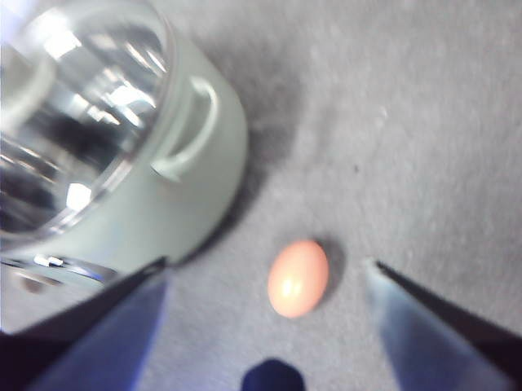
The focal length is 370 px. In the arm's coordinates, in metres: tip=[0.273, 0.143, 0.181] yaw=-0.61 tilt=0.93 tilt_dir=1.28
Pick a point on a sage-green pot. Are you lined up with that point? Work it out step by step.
Sage-green pot: pixel (191, 166)
Where the gripper would land if it went straight down: (354, 330)
Gap right in the picture ≈ -0.085 m
Gap up in the picture ≈ 0.101 m
Picture right, in the arm's axes = (cos(yaw), sin(yaw)) = (cos(-0.61), sin(-0.61)) = (0.820, -0.573)
Picture up, in the arm's axes = (-sin(yaw), cos(yaw)) = (0.573, 0.820)
Move = gap right × picture right + gap up × picture up = -0.085 × (0.820, -0.573) + 0.101 × (0.573, 0.820) = (-0.012, 0.132) m
New position = tip + move = (0.273, 0.143) + (-0.012, 0.132) = (0.261, 0.275) m
Length of the move = √((-0.012)² + 0.132²) = 0.133 m
Lined up (within 0.02 m)? 0.133 ≥ 0.02, so no
